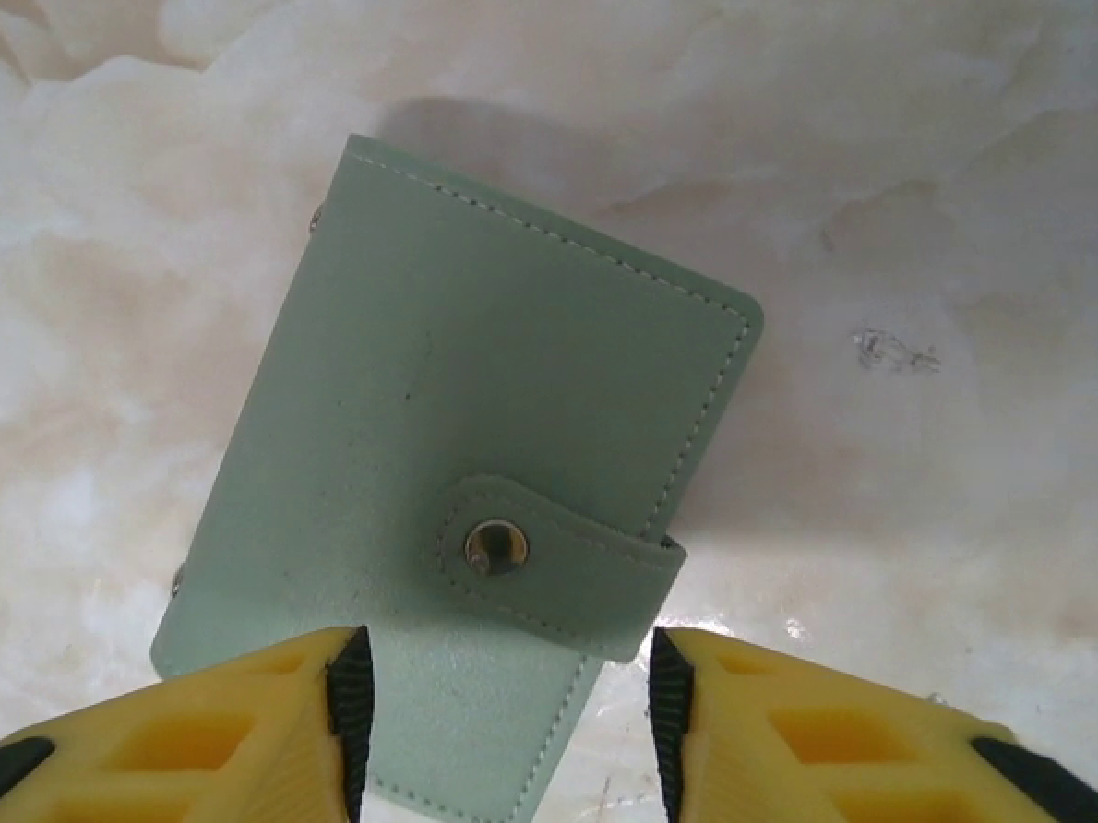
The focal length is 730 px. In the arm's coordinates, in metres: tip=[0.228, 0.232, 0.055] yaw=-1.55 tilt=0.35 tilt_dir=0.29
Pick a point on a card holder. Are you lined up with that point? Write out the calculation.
Card holder: at (471, 360)
Spot straight below the gripper: (526, 584)
Error right in the picture ≈ -0.009 m
Error up in the picture ≈ 0.037 m
Picture right, in the arm's axes = (cos(yaw), sin(yaw)) = (cos(-1.55), sin(-1.55)) = (0.021, -1.000)
Picture up, in the arm's axes = (-sin(yaw), cos(yaw)) = (1.000, 0.021)
Move = error right × picture right + error up × picture up = -0.009 × (0.021, -1.000) + 0.037 × (1.000, 0.021) = (0.037, 0.010) m
New position = tip + move = (0.228, 0.232) + (0.037, 0.010) = (0.265, 0.242) m
Length of the move = √(0.037² + 0.010²) = 0.038 m
Lined up (within 0.02 m)? 0.038 ≥ 0.02, so no
